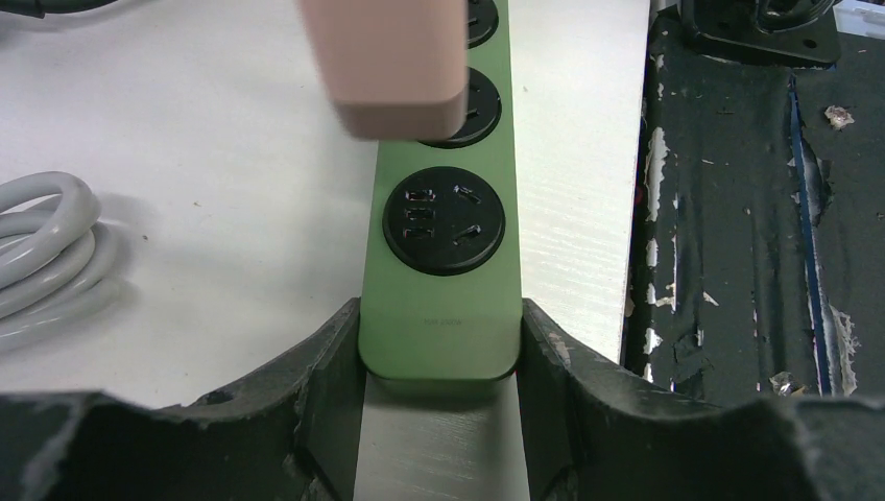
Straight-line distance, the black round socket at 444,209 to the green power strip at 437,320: 3 cm.
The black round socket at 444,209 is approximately 4 cm in width.
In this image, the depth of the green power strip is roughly 12 cm.
